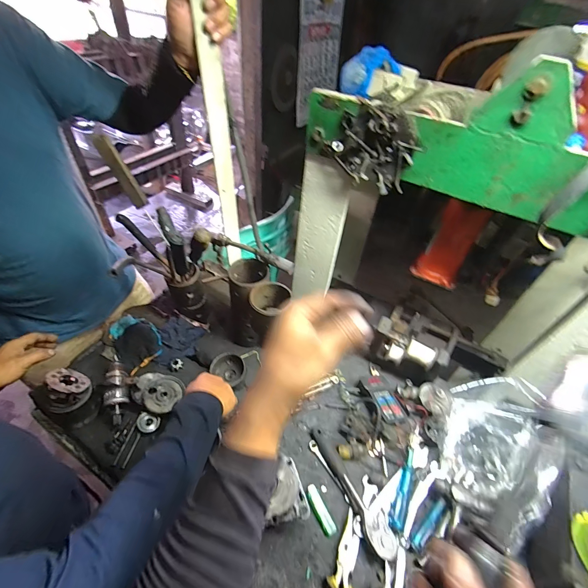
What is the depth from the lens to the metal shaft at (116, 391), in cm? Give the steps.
Opposite edges: (116, 356), (116, 427)
Actual size across the line of sight: about 15.7 cm
Size in the image = 427 - 356 = 71 px
Focal length: about 300 px
Distance = focal length * actual size / size in the image = 300 * 15.7 / 71 = 66.3 cm
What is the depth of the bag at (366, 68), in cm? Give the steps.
Opposite edges: (339, 90), (391, 54)
Actual size across the line of sight: about 13.9 cm
Size in the image = sqrt((391 - 339)^2 + (90 - 54)^2) = 63 px
Distance = focal length * actual size / size in the image = 300 * 13.9 / 63 = 66.2 cm
